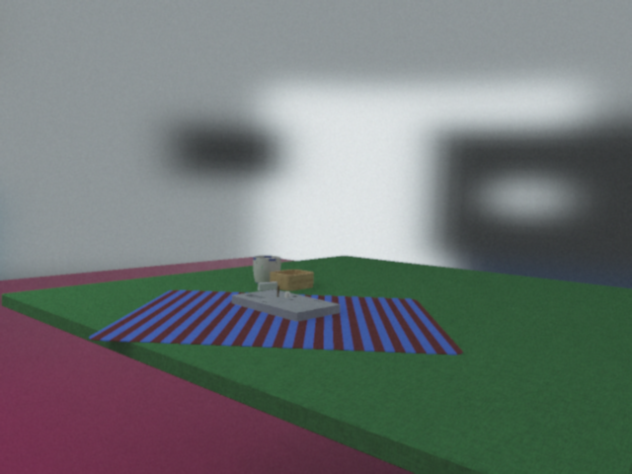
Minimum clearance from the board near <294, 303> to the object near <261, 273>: 6.9 inches
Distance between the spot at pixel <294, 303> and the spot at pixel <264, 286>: 9.9 inches
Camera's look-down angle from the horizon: 4 degrees
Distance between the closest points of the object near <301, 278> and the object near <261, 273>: 0.6 inches
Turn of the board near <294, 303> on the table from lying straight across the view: 45 degrees
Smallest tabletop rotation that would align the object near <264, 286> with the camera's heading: 53 degrees
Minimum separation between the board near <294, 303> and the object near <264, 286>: 3.4 inches
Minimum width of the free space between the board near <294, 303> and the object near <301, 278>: 3.7 inches
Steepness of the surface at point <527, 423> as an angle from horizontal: 0 degrees
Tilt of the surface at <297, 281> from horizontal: 90 degrees
